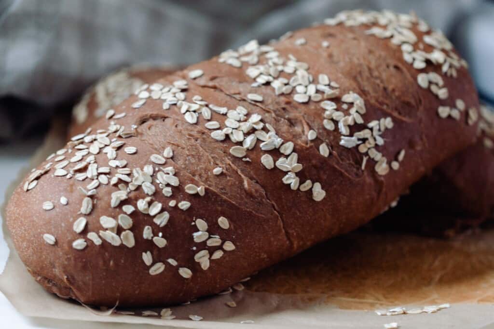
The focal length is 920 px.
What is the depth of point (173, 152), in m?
0.370
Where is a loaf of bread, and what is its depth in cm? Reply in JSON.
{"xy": [242, 163], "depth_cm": 37.5}
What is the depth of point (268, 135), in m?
0.380
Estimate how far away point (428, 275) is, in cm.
41.4
